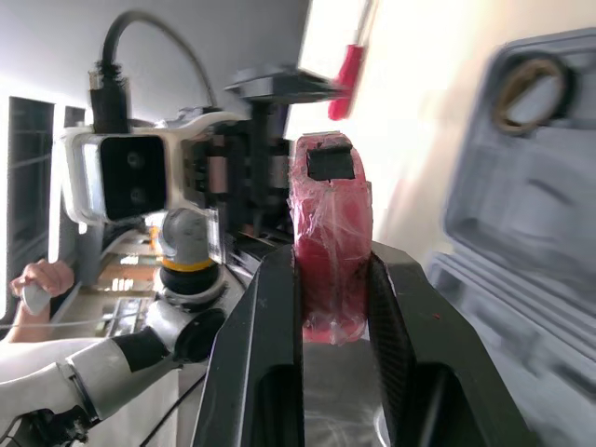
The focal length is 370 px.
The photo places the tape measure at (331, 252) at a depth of 83 mm.
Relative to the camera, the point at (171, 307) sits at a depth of 353 mm.
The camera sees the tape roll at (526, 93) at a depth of 200 mm.
